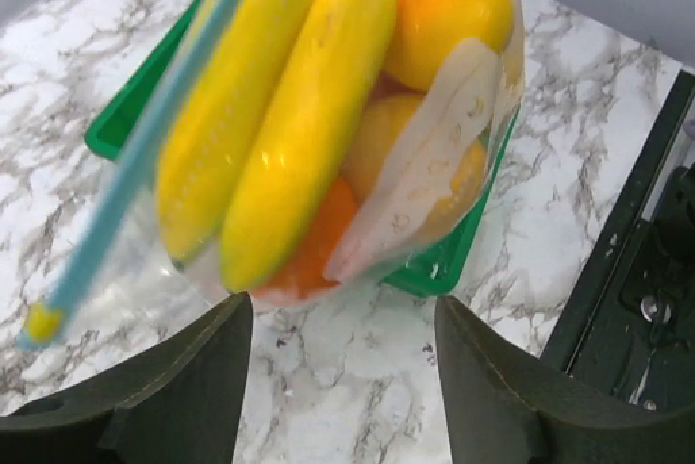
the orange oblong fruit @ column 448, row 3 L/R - Right
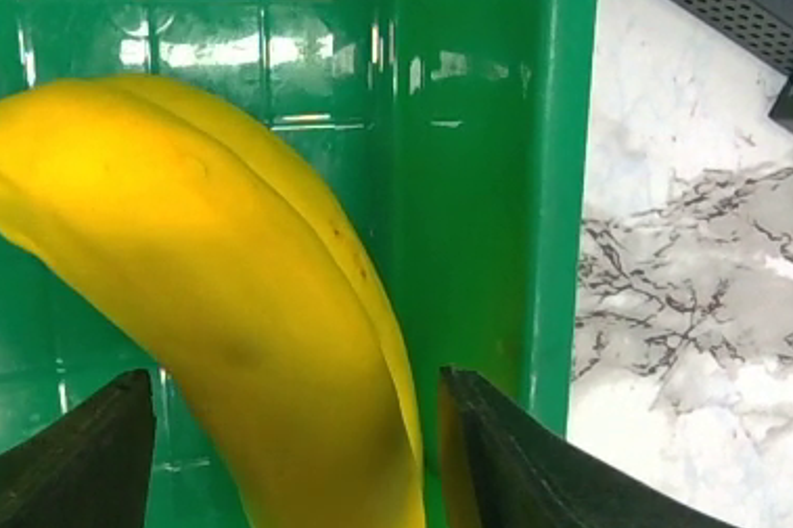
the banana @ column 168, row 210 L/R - Left
